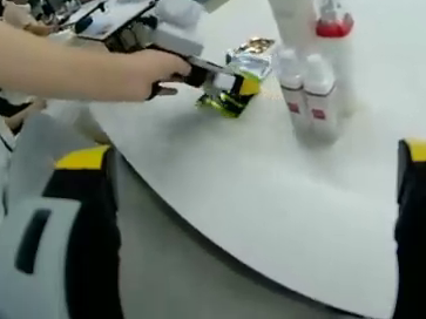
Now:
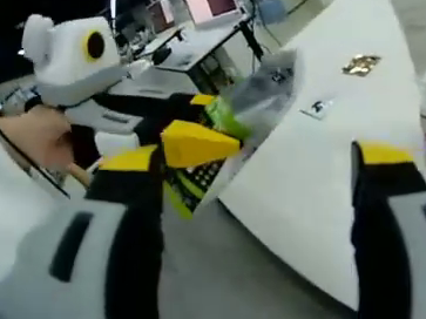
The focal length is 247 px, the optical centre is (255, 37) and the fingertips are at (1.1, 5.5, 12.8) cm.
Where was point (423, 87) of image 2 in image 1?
[280, 61]
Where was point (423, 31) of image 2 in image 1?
[290, 17]
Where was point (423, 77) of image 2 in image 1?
[280, 53]
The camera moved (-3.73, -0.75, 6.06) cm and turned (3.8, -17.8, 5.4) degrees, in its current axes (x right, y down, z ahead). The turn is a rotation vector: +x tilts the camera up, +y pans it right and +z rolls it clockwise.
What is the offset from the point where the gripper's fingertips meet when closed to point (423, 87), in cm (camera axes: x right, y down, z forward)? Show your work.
Match in image 1: (280, 61)
Lens distortion: too large to triangulate
Estimated depth ≈ 17.1 cm
Right of the camera ≈ 14.2 cm
Down from the camera ≈ 4.2 cm
From the fingertips = (right, down, depth) − fingertips = (14.2, 4.2, 17.1) − (1.1, 5.5, 12.8) = (13.1, -1.3, 4.3) cm
Is that point where the fingertips would close? no
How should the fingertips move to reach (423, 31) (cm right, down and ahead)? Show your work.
Match in image 1: (290, 17)
Lens distortion: too large to triangulate
Estimated depth ≈ 19.3 cm
Right of the camera ≈ 15.7 cm
Down from the camera ≈ -0.6 cm
From the fingertips = (right, down, depth) − fingertips = (15.7, -0.6, 19.3) − (1.1, 5.5, 12.8) = (14.6, -6.1, 6.5) cm
Is that point where the fingertips would close? no
